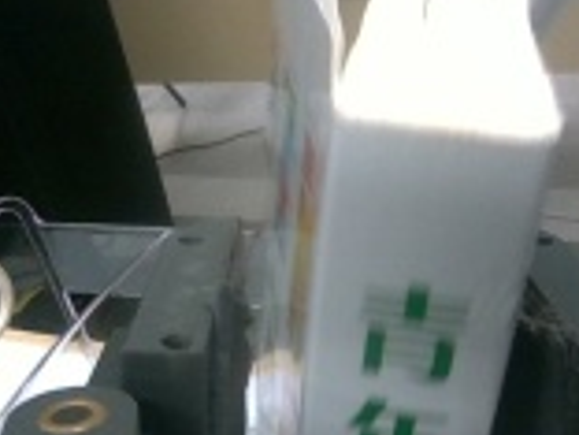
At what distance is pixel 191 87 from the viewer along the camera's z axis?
2.648 metres

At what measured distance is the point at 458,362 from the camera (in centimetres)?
7.3

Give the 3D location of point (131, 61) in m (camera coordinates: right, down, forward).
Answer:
(-0.367, -0.361, 1.877)

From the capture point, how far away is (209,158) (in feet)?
7.289

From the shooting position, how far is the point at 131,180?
5.089ft

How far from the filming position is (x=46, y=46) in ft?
4.703

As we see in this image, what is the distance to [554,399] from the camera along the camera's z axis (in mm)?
78

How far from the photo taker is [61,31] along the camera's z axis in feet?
4.607

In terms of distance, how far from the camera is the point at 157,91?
2635 mm

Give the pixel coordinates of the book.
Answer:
(417, 392)

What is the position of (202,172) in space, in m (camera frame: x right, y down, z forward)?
(-0.233, -0.118, 2.160)
